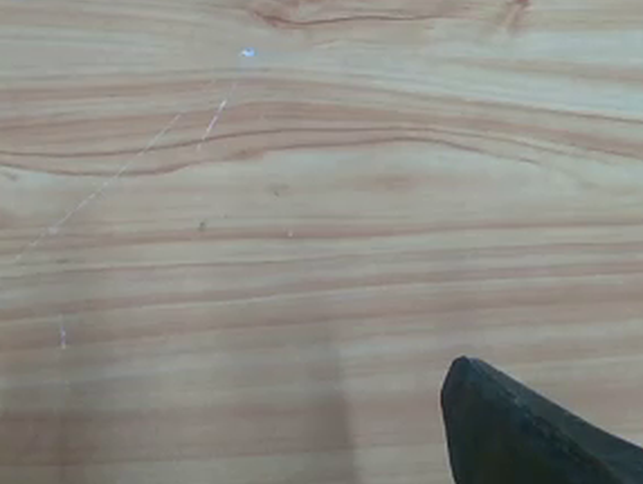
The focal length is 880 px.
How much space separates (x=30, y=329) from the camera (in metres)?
0.19

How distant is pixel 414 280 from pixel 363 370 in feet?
0.09

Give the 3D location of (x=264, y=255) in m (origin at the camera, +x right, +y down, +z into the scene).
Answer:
(-0.014, 0.003, 0.213)

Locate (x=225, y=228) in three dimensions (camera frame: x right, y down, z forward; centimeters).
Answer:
(-2.4, -0.3, 21.3)

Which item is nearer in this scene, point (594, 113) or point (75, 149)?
point (75, 149)

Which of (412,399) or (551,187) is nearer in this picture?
(412,399)

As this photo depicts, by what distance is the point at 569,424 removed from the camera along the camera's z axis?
0.12 m

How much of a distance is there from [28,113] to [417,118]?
102 millimetres

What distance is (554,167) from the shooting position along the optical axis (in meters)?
0.25

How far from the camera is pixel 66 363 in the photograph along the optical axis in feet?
0.62

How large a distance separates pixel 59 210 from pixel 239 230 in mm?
44

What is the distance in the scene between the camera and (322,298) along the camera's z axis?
21.3 cm

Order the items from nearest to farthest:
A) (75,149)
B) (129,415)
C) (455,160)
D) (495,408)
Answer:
(495,408) < (129,415) < (75,149) < (455,160)

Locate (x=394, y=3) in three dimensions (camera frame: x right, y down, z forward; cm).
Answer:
(2.0, -6.8, 25.4)

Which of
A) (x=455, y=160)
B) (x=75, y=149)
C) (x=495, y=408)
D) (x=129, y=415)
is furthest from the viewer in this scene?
(x=455, y=160)

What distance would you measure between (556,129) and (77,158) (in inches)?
5.20

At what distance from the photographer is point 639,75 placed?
26.9 cm

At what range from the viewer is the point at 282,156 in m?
0.23

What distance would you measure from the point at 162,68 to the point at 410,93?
6.8 centimetres

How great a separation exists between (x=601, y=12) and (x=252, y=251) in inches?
5.42

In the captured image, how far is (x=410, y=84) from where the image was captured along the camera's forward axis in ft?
0.80

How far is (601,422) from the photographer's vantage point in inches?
8.74

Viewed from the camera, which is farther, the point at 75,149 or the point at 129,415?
the point at 75,149
